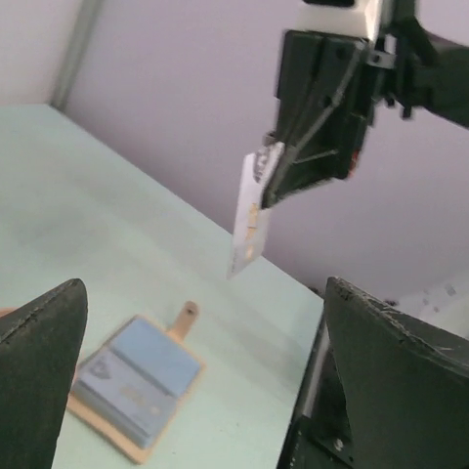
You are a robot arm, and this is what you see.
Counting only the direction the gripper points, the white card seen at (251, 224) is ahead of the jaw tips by 102 millimetres.
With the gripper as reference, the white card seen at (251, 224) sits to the right.
